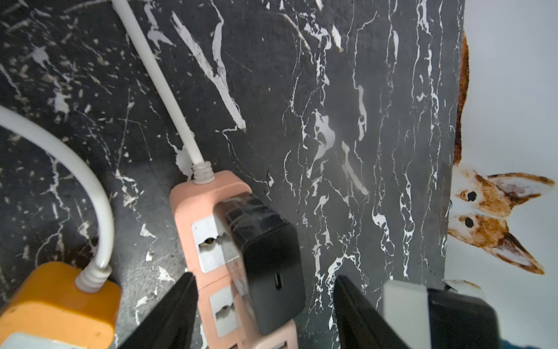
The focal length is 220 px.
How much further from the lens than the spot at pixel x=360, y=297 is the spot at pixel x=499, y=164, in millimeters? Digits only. 271
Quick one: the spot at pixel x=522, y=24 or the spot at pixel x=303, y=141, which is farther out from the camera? spot at pixel x=522, y=24
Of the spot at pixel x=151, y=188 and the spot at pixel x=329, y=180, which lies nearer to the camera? spot at pixel x=151, y=188
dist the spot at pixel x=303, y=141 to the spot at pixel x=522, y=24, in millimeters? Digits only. 347
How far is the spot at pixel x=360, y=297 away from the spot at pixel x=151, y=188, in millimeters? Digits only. 127
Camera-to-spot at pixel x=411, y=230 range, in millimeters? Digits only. 325
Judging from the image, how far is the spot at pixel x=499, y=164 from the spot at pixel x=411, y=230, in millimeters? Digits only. 177
